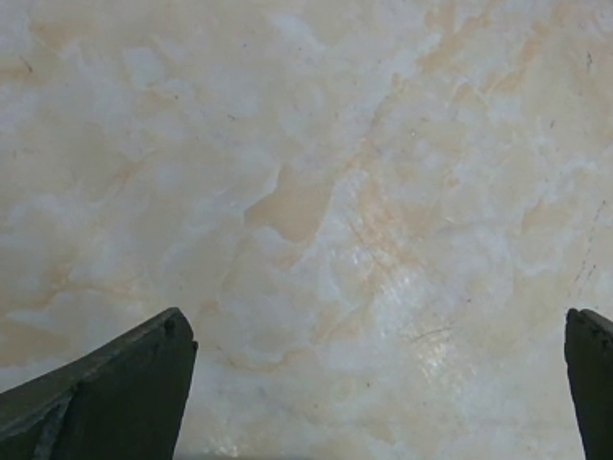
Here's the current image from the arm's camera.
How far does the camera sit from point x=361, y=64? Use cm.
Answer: 28.8
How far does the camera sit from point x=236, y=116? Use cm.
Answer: 26.6
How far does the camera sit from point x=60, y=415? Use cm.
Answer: 9.3
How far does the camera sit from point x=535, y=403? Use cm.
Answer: 29.5
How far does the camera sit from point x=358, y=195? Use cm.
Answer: 27.9
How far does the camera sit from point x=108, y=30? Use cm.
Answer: 25.4
